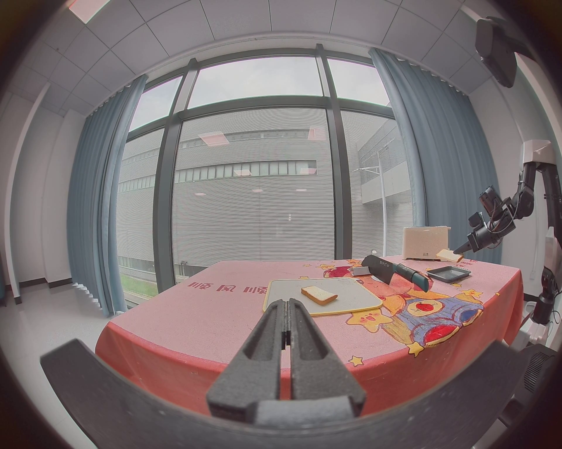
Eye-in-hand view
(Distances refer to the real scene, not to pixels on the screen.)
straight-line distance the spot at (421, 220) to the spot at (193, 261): 180.8 centimetres
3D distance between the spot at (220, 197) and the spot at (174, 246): 62.5 centimetres
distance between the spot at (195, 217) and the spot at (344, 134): 141.1 centimetres
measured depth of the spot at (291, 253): 114.9 centimetres
